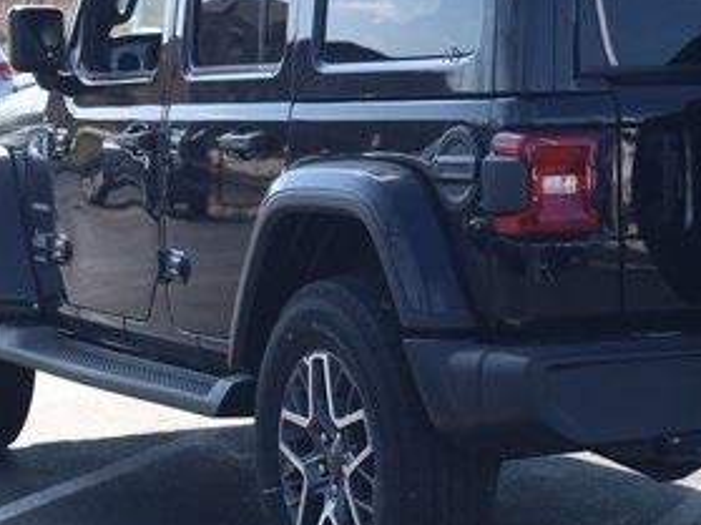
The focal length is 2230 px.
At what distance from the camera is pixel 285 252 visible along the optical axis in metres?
5.86

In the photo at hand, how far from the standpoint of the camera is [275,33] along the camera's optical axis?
6.15 m

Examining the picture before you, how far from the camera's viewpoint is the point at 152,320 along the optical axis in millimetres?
6910

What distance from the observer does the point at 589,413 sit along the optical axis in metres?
4.83

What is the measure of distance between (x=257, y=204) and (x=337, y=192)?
28.1 inches

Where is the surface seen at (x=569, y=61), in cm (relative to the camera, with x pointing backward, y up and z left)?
(-502, 46, -49)

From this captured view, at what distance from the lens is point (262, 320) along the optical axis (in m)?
6.05

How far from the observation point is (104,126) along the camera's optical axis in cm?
714

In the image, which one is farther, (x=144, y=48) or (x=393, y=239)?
(x=144, y=48)

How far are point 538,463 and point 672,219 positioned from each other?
9.18 feet

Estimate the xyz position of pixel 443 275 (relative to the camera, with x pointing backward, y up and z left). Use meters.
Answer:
(-5.08, -0.03, -0.21)

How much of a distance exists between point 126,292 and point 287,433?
4.76 ft

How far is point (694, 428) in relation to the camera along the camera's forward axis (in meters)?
4.92

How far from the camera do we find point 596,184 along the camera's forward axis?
195 inches

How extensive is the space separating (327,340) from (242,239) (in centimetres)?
76

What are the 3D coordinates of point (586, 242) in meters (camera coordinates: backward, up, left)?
(-4.97, 0.04, -0.53)

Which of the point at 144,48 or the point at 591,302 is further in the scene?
the point at 144,48

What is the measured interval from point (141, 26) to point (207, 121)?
2.81 ft

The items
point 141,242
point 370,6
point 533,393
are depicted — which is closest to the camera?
point 533,393

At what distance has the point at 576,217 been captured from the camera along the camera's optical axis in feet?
16.2

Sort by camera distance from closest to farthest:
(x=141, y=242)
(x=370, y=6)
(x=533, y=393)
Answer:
(x=533, y=393)
(x=370, y=6)
(x=141, y=242)

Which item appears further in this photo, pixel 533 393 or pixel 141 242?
pixel 141 242

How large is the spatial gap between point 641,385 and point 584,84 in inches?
27.5
